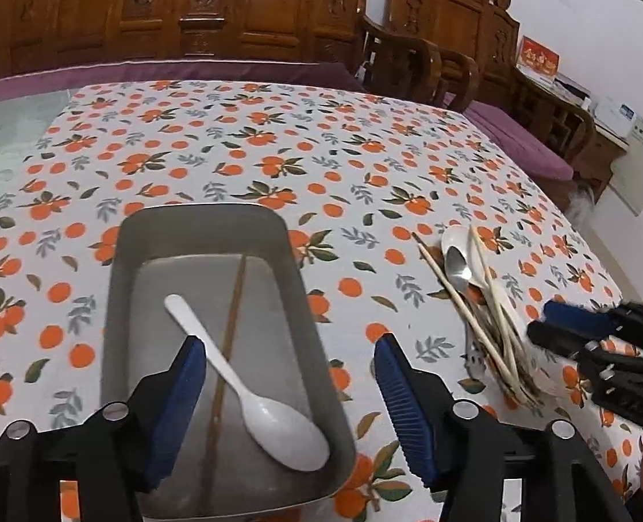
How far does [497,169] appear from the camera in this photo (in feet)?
1.89

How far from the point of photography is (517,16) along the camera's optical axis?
1.20 metres

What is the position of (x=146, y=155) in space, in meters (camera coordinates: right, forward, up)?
(-0.208, 0.373, 0.126)

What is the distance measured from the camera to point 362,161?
1.521 feet

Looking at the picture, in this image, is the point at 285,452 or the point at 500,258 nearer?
the point at 285,452

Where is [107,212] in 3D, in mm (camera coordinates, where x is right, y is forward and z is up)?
(-207, 296, 47)

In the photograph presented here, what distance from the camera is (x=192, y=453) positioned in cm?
17.7

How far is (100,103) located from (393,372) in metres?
0.60

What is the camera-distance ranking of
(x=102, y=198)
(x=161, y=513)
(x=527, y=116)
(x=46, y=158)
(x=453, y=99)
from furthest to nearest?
(x=527, y=116) > (x=453, y=99) > (x=46, y=158) > (x=102, y=198) > (x=161, y=513)

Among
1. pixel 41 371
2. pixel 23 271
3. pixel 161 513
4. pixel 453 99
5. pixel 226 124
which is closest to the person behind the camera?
pixel 161 513

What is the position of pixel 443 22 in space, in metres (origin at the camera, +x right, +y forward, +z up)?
(0.541, 1.178, 0.995)

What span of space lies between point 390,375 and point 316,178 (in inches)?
12.92

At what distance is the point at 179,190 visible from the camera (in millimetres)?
341

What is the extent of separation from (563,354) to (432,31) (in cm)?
146.7

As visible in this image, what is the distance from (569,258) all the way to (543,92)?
3.961ft

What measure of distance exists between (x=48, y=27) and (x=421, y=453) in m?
1.51

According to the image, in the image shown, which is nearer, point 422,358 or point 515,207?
point 422,358

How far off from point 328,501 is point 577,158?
4.827 ft

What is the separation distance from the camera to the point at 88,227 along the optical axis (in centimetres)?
27.7

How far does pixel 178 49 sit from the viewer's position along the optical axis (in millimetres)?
1000

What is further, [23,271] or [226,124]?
[226,124]

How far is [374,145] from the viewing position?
0.51m

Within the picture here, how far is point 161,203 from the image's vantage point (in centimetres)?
32.2
